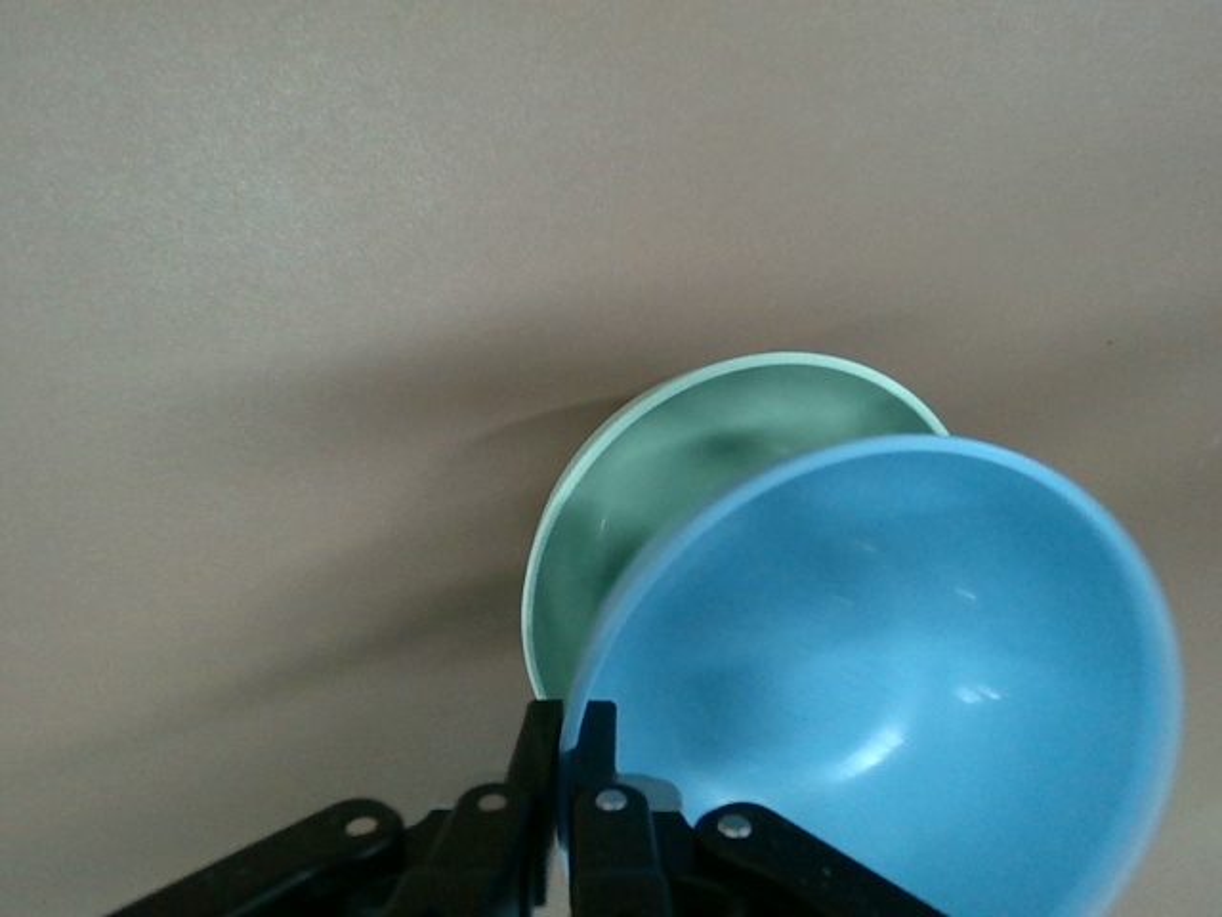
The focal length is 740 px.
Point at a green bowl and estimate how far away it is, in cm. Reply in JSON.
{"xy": [659, 478], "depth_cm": 22.1}
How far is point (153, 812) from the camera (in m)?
0.232
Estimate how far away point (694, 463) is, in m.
0.220
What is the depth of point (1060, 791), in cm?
16.3
